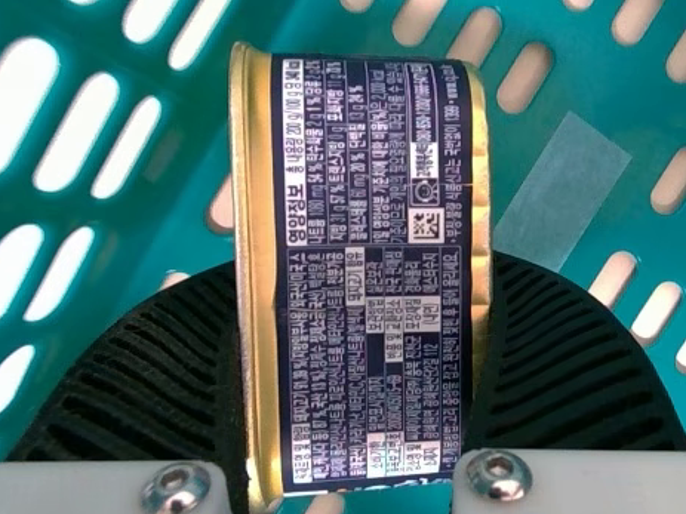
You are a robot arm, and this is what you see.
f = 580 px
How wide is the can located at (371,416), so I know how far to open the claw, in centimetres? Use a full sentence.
The can located at (371,416) is roughly 4.7 centimeters across.
